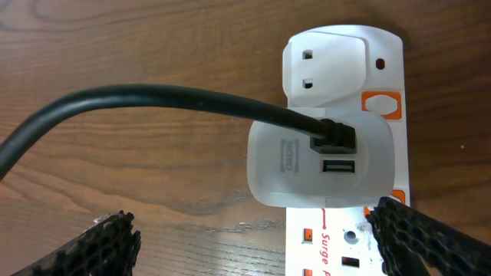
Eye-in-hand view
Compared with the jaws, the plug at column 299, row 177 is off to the right.
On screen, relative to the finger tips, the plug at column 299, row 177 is higher.
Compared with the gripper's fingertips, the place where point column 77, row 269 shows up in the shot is lower.
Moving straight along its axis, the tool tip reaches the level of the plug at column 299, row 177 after 1 in.
